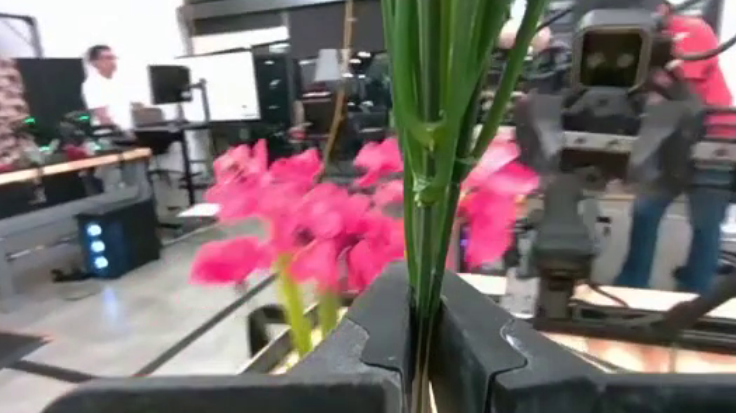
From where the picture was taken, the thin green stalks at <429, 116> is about 0.08 meters away.
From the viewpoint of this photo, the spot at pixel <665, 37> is 0.29 meters away.
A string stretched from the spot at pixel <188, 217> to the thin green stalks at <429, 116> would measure 4.17 meters.
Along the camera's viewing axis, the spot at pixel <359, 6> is 4.66 meters out.
